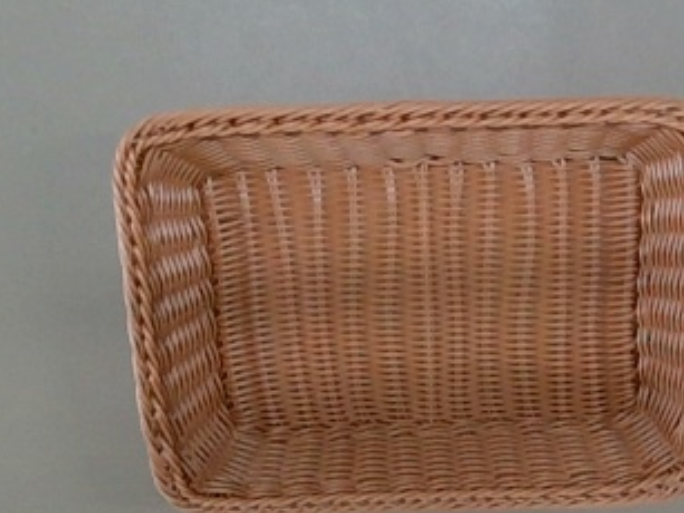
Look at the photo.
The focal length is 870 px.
Where along the depth axis is the point at (x=25, y=308), counting from the camera in m? A rough figure will do. Digits only. 0.58
Give me the range from the camera to the point at (x=551, y=172). In m, please. A rough figure will do. Digits only. 0.53
What's the z-distance of the point at (x=411, y=460) from the camera in m? A rough figure will do. Digits only. 0.54
i need the depth for the point at (x=382, y=233)
In m, please. A rough figure will do. Digits only. 0.55
Find the depth of the point at (x=243, y=172). In m, please. A rough figure will do. Digits only. 0.55
What's the distance to the point at (x=286, y=418) from the camera position in m? A rough figure will do. Digits only. 0.58
What is the depth value of the point at (x=215, y=23) in m? A rough figure will do. Digits only. 0.54
